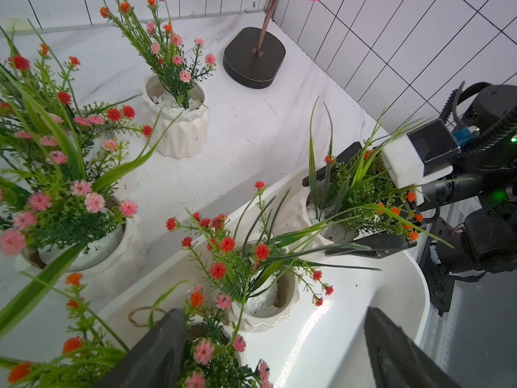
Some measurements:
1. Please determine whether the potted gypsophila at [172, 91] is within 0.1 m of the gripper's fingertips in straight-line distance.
No.
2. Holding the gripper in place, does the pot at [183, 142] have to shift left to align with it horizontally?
No.
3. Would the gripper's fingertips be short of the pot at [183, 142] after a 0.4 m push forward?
No.
